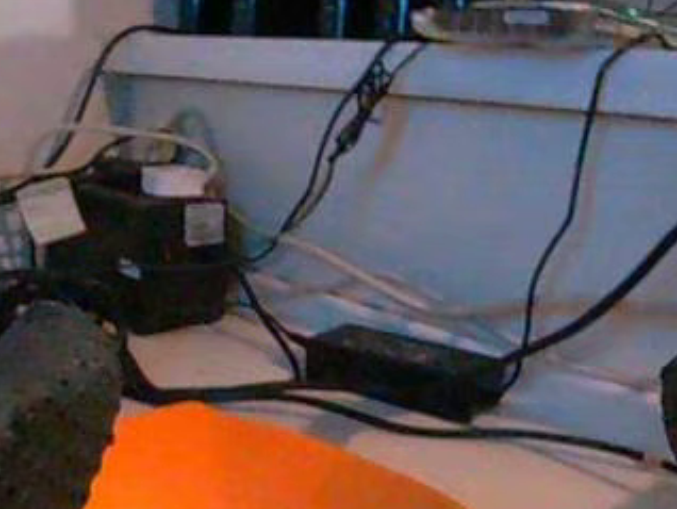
Of pixel column 245, row 373 and pixel column 546, row 252, which sits deeper in the scene?

That would be pixel column 245, row 373.

What is the distance between the camera and pixel column 160, row 418?

It's 365 mm away.

Nearer to camera: pixel column 386, row 437, or pixel column 254, row 448?

Pixel column 254, row 448, it seems.

What's the camera depth reading for pixel column 424, row 56?

It's 557 mm away.

